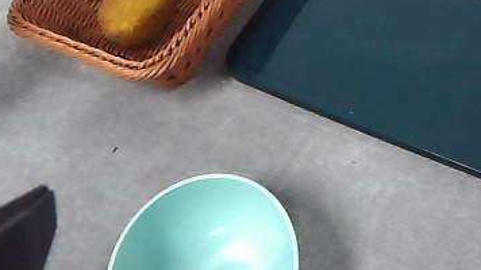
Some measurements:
**Question:** State the distance between the gripper fingertips and the bowl located at x=203, y=265.
A. 11 cm
B. 31 cm
C. 6 cm
D. 18 cm
**Answer:** B. 31 cm

**Question:** The dark teal plate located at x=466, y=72 closer than 20 cm to the fingertips?
A. No
B. Yes
**Answer:** A. No

